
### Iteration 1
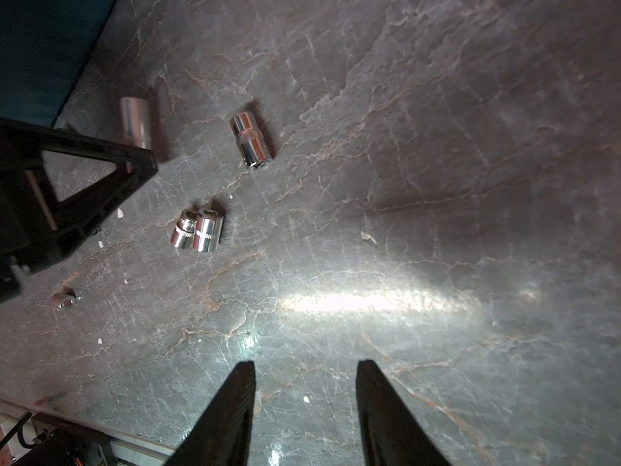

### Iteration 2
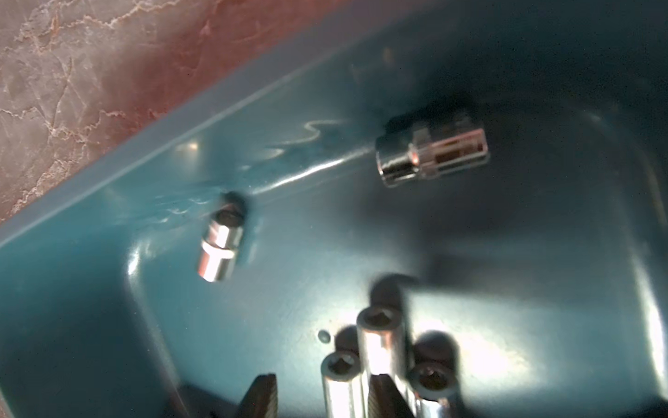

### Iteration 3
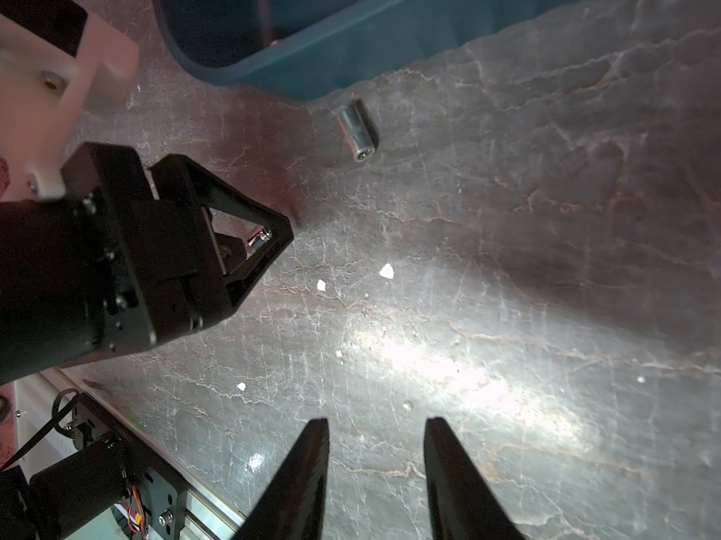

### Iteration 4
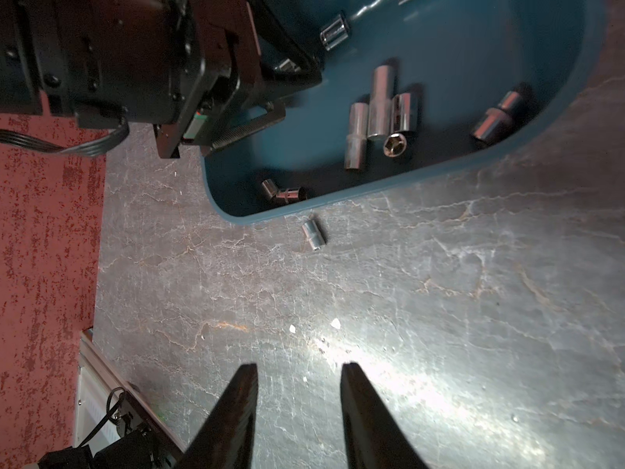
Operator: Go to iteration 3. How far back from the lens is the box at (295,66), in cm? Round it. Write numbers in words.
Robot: thirteen centimetres
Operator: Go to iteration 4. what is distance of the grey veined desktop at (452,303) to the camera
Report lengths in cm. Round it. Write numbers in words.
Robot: nineteen centimetres
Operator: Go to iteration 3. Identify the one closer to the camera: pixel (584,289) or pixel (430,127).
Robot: pixel (584,289)
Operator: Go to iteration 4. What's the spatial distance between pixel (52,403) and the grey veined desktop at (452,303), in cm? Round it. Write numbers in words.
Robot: seventy-eight centimetres
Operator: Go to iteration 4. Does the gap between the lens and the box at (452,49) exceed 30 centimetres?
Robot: no
